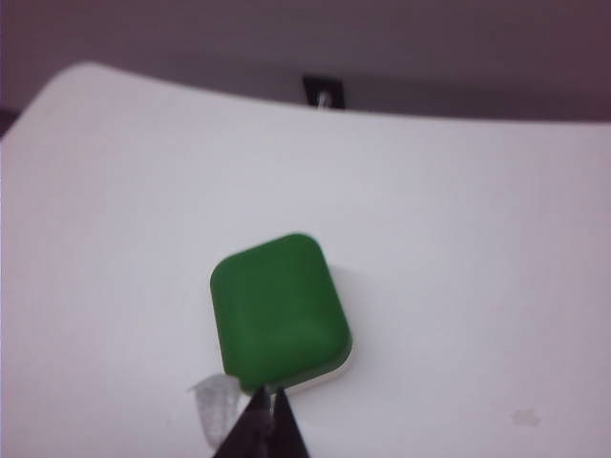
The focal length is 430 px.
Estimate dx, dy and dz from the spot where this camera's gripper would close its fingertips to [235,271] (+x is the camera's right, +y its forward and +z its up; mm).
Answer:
(-47, 222, 5)

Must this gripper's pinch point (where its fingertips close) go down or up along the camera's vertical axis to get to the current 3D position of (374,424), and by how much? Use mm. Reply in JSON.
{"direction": "down", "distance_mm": 96}

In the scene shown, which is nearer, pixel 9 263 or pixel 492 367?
pixel 492 367

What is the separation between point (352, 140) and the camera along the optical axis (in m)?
0.433

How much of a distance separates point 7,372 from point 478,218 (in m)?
0.420

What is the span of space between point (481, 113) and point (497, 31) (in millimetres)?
169

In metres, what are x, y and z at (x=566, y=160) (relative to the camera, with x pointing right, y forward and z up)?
(0.220, 0.375, 0.058)

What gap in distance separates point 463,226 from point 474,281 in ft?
0.165

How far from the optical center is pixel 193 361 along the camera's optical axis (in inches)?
13.54

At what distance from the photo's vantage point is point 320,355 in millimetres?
280

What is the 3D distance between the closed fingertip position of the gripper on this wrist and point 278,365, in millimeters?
192

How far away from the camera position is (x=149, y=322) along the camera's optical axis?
1.212 ft

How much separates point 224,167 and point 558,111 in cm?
60.9

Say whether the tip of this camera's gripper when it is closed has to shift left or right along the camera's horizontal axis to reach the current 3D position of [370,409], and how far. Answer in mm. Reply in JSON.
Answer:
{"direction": "right", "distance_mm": 50}

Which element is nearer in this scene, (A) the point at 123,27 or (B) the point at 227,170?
(B) the point at 227,170

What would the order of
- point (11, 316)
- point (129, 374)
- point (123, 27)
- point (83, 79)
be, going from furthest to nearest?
point (123, 27), point (83, 79), point (11, 316), point (129, 374)

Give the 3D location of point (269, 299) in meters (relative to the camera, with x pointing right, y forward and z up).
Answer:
(-0.029, 0.300, -0.049)

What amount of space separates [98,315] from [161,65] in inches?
31.70

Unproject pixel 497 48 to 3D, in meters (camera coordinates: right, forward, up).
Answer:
(0.296, 0.692, 0.285)

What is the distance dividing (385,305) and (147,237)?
9.27 inches

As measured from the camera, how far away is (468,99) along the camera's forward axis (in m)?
0.794

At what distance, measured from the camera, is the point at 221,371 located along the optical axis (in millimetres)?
336

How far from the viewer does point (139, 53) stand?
1.018 m

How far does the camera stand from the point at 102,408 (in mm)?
337

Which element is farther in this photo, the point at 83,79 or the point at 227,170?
the point at 83,79

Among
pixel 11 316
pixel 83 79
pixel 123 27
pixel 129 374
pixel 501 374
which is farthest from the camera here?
pixel 123 27

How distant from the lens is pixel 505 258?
34.1 cm
